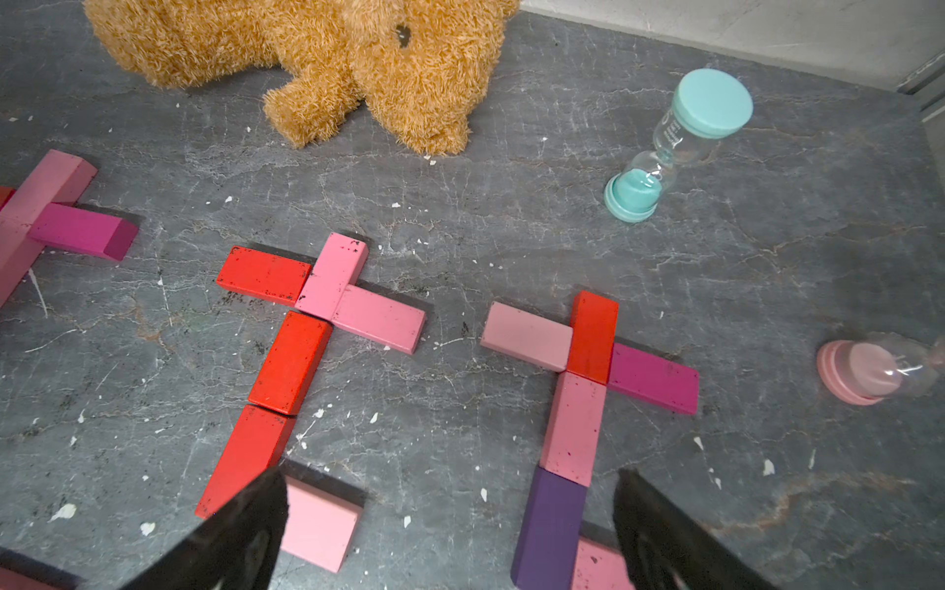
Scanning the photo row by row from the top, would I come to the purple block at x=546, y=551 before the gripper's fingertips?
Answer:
No
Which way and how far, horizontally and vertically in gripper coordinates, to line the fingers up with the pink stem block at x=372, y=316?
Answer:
Left: 6.0 cm, then down: 2.8 cm
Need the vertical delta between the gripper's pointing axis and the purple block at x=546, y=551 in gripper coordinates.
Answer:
Down: 12.1 cm
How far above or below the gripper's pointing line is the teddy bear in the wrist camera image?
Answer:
Up: 12.5 cm
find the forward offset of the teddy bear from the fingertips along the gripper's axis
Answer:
21.6 cm
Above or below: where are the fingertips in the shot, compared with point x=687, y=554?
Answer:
Above
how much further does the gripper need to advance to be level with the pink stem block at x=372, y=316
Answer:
13.9 cm
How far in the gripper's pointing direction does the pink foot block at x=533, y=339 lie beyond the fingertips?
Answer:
13.2 cm
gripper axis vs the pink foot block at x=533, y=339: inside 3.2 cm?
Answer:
No
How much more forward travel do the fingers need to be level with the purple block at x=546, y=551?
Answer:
4.7 cm
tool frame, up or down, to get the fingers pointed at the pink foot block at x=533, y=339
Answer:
Down
